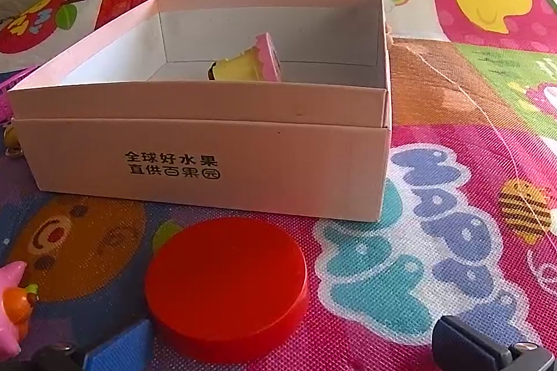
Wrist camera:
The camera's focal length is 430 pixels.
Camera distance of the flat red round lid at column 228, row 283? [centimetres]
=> 15.6
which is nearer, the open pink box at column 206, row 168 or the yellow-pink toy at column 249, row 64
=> open pink box
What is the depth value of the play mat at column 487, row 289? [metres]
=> 0.166
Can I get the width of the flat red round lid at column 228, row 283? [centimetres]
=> 6.0
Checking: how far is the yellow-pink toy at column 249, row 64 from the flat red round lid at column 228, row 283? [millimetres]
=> 147
